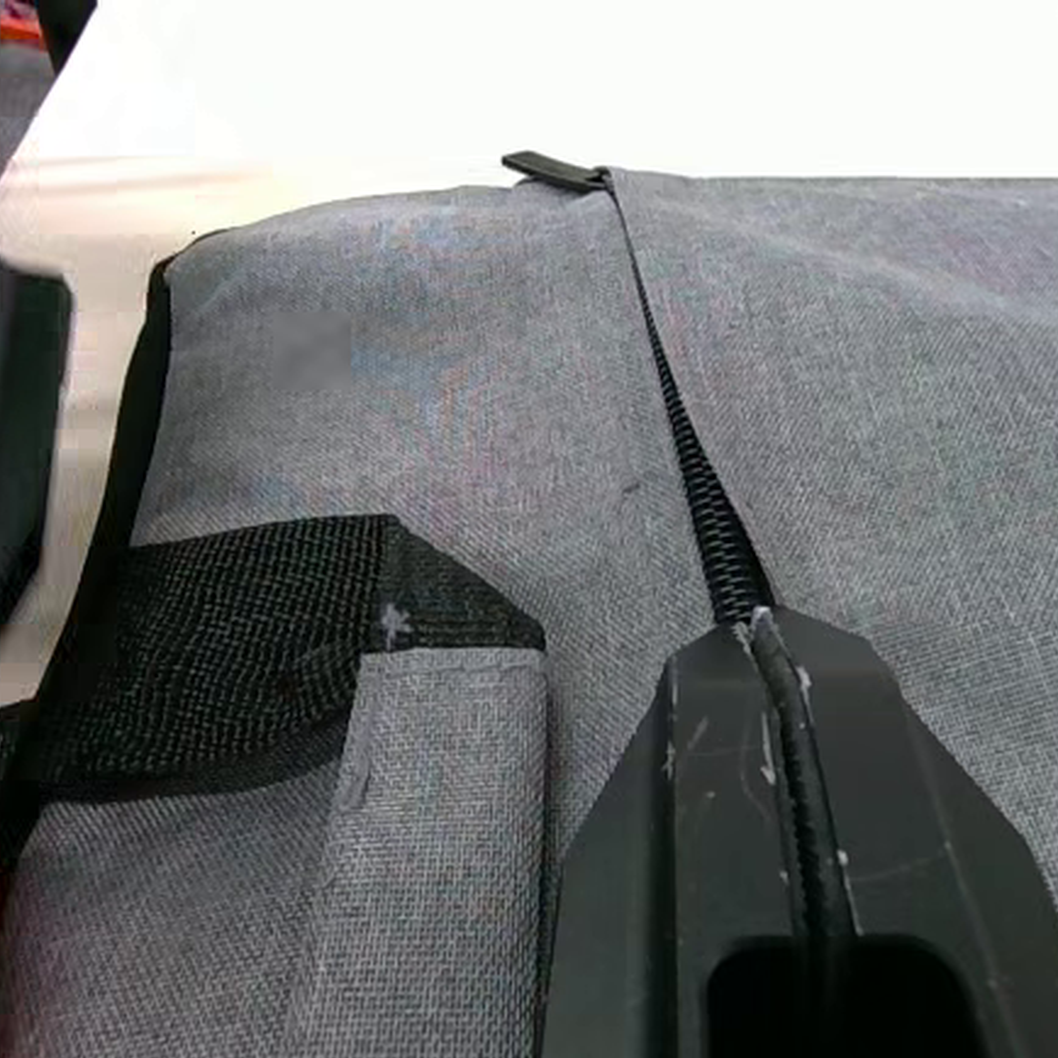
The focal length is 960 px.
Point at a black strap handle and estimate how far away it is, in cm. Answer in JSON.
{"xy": [276, 661], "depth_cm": 9.8}
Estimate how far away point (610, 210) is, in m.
0.158
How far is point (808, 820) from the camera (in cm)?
6.2
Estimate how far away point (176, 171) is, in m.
0.266
